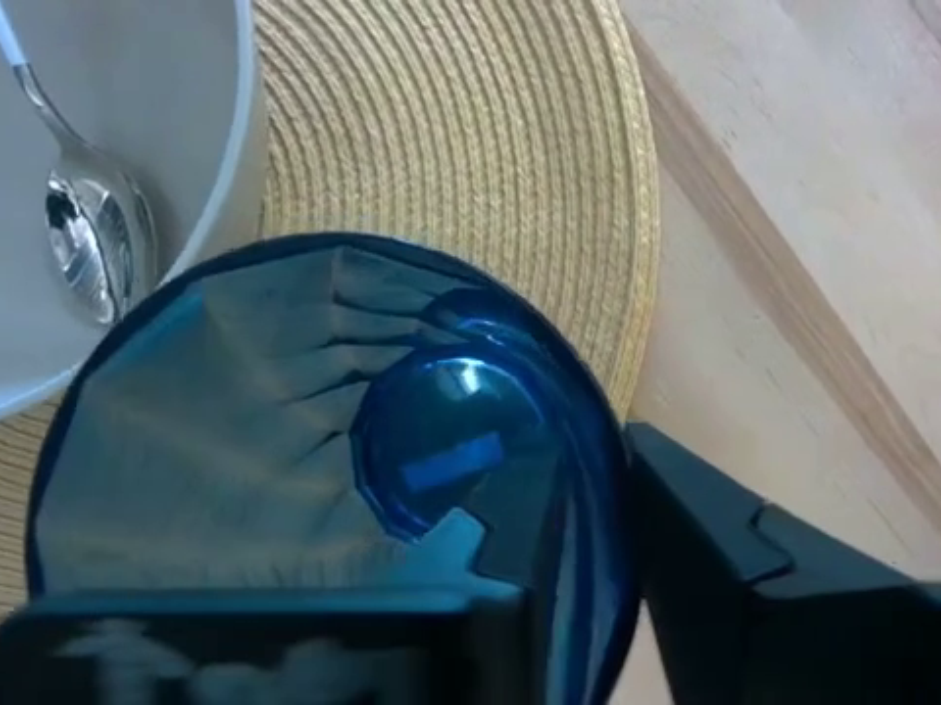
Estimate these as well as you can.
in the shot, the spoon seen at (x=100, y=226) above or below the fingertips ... above
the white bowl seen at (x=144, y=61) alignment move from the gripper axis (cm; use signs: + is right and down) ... -14, -7
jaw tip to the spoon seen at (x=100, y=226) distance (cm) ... 17
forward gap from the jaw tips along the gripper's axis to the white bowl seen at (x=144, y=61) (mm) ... 122
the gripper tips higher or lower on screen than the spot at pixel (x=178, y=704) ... higher
